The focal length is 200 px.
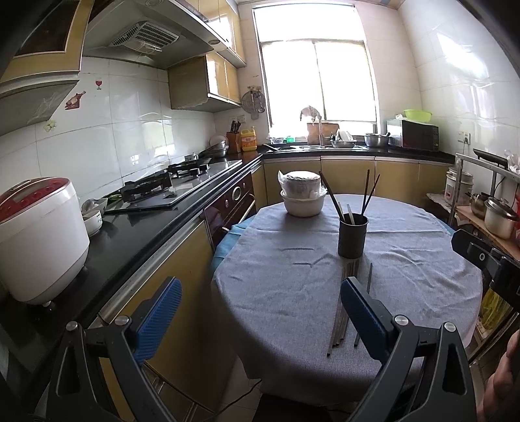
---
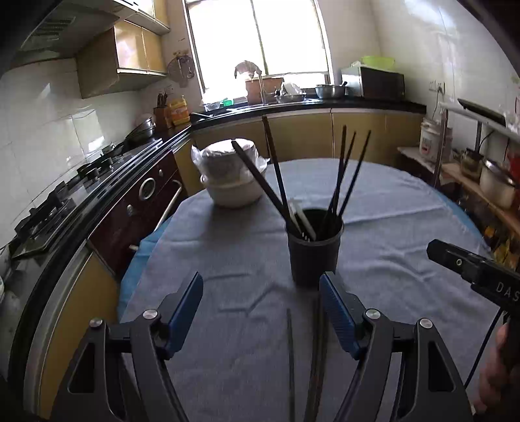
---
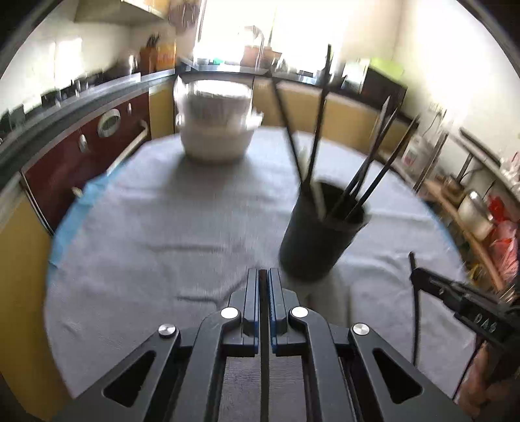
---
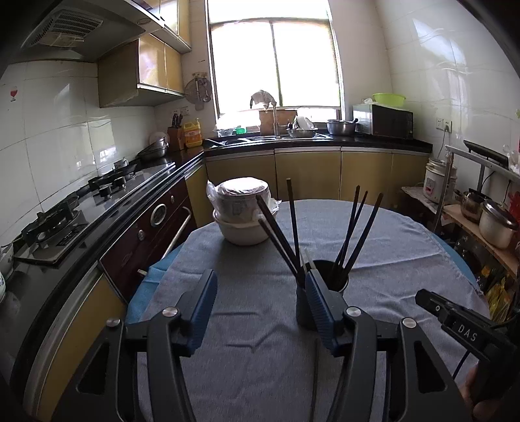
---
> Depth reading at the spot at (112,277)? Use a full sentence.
The z-distance from the camera to the spot at (112,277) is 34 cm.
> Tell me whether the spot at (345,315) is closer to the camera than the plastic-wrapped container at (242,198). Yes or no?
Yes
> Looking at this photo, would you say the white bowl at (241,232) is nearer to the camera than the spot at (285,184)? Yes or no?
Yes
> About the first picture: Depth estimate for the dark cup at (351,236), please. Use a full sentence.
The range from the camera to the dark cup at (351,236) is 46 cm.
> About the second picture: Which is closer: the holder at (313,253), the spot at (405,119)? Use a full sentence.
Comparing the holder at (313,253) with the spot at (405,119), the nearer to the camera is the holder at (313,253).
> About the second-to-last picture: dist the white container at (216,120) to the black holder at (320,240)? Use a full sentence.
The black holder at (320,240) lies at a distance from the white container at (216,120) of about 27 cm.
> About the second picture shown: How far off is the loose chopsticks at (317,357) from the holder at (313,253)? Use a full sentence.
The distance from the holder at (313,253) to the loose chopsticks at (317,357) is 14 cm.
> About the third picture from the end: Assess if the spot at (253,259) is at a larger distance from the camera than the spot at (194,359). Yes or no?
Yes
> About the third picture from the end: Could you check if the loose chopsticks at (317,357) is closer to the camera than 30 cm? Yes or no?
Yes
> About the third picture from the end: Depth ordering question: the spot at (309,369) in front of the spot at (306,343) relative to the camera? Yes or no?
Yes
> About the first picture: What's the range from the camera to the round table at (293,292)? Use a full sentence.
The round table at (293,292) sits 42 cm from the camera.
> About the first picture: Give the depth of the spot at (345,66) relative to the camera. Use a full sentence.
Seen from the camera, the spot at (345,66) lies at a depth of 142 cm.
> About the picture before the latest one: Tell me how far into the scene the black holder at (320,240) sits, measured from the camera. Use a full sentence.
The black holder at (320,240) sits 18 cm from the camera.
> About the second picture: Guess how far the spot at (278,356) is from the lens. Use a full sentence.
From the lens, the spot at (278,356) is about 22 cm away.
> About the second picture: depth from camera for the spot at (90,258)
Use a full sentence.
The range from the camera to the spot at (90,258) is 30 cm.
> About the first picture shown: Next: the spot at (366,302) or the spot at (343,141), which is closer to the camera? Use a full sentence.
Of the spot at (343,141) and the spot at (366,302), the one nearer the lens is the spot at (366,302).
